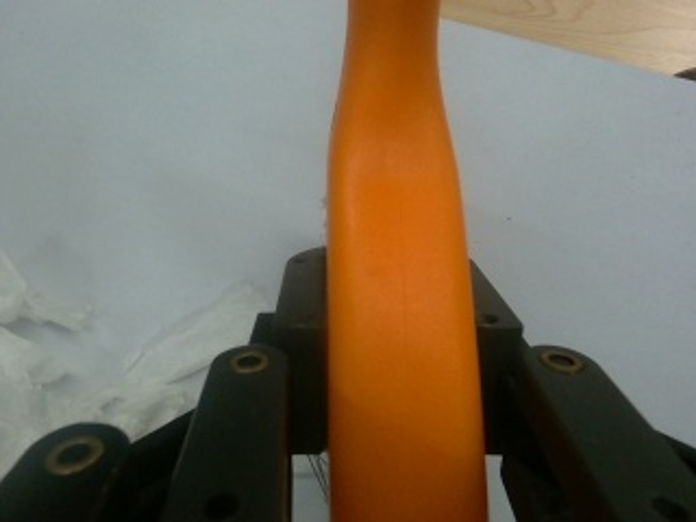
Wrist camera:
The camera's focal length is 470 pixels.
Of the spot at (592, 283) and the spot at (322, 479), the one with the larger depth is the spot at (592, 283).
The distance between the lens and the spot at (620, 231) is 18 centimetres.
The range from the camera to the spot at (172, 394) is 16 centimetres.
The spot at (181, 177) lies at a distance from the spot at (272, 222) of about 5 centimetres.
